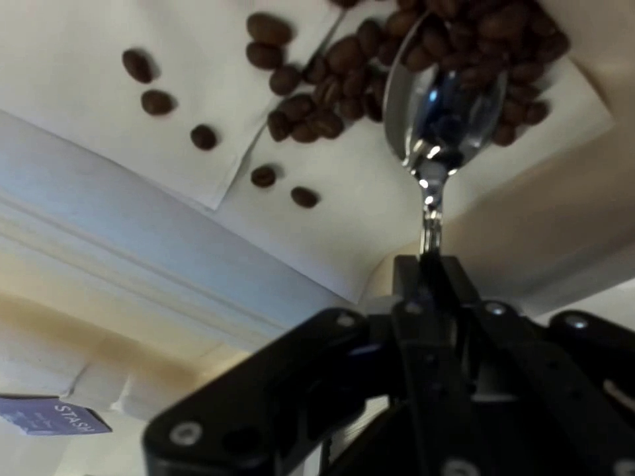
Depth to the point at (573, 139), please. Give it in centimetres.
15.3 cm
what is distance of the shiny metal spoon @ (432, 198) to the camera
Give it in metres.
0.160 m
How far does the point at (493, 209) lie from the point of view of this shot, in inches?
7.0 in
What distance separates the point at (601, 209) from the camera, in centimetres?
15.1 cm
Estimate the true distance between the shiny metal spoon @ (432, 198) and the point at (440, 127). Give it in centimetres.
2.4 cm
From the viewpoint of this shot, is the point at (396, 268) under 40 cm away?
yes
